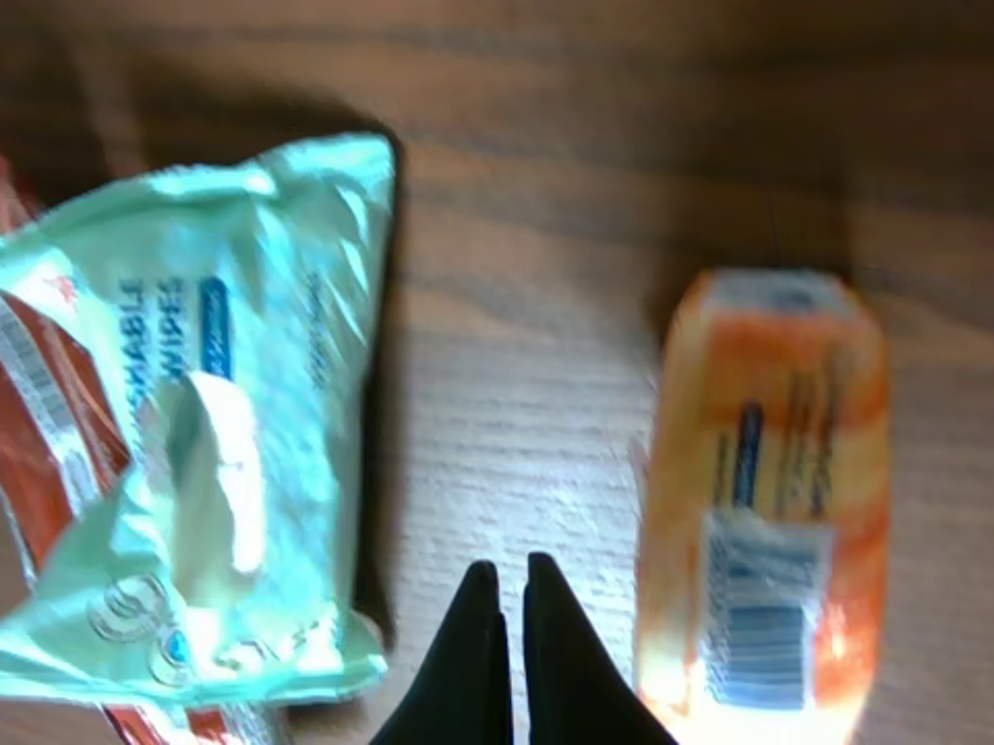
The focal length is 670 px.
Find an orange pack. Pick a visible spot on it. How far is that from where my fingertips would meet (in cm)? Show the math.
Where the fingertips would meet: pixel (493, 616), depth ≈ 9.5 cm
Orange pack: pixel (765, 503), depth ≈ 8.8 cm
Forward = object depth − fingertip depth = 8.8 − 9.5 = -0.7 cm
Right of the fingertips ≈ 3.6 cm
Down from the fingertips ≈ -1.7 cm
Straight-line distance = √(forward² + right² + down²) = √((-0.7)² + 3.6² + (-1.7)²) = 4.0 cm
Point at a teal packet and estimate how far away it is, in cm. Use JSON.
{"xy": [203, 267], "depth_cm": 11.9}
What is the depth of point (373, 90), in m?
0.14
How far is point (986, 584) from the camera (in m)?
0.13
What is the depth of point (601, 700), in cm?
5.8
